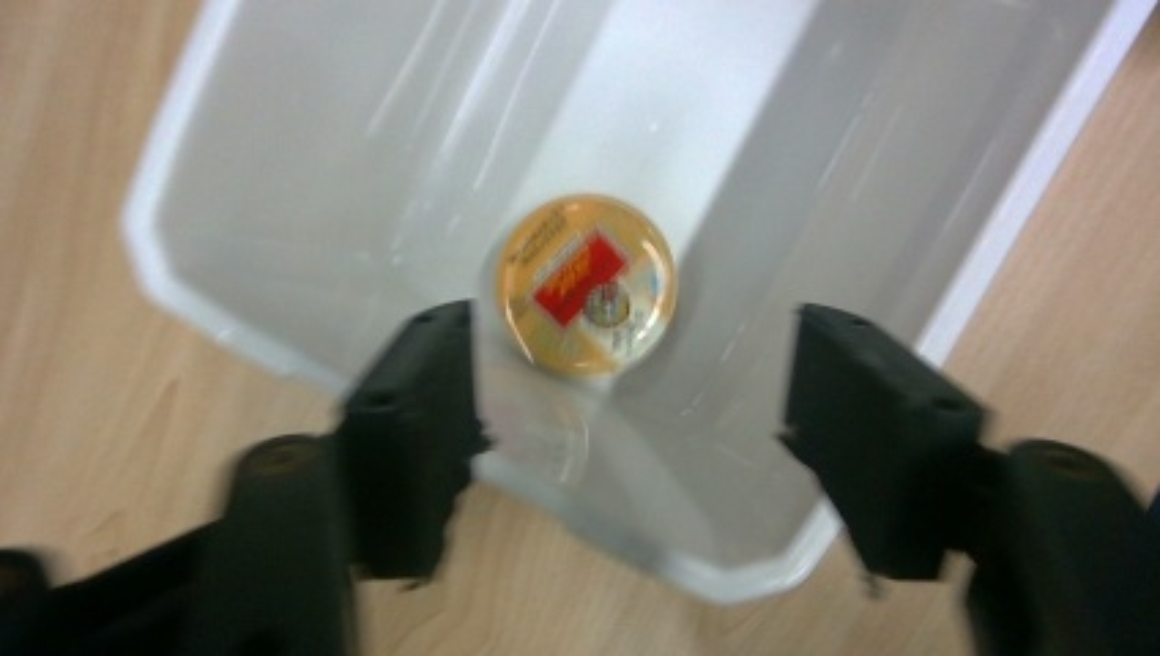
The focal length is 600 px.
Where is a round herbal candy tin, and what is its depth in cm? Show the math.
Pixel: (586, 293)
Opposite edges: (586, 195), (586, 373)
Span in the image = 373 - 195 = 178 px
Physical span: about 6.8 cm
Depth = focal length * physical span / span in the image = 600 * 6.8 / 178 = 22.9 cm
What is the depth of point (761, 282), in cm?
25.0
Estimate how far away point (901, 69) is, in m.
0.240
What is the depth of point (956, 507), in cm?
7.5
